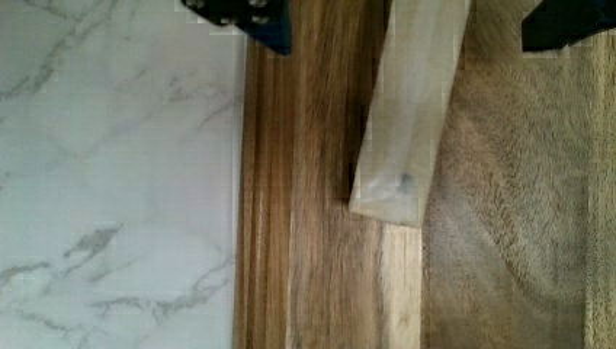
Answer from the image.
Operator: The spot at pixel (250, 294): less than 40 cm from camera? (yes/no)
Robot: yes
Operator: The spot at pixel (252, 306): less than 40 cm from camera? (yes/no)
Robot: yes
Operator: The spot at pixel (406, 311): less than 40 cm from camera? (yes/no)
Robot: yes
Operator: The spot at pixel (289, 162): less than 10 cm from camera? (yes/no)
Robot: no
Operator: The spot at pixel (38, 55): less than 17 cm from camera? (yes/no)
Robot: no
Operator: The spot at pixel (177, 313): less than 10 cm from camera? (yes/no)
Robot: no
